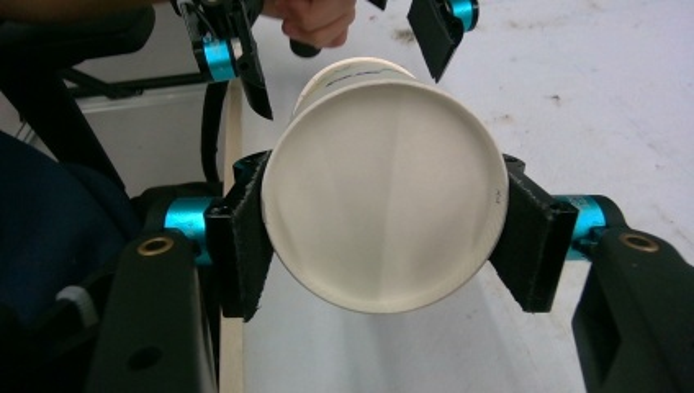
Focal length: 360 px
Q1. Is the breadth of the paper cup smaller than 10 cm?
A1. yes

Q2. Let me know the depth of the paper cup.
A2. around 8.5 cm

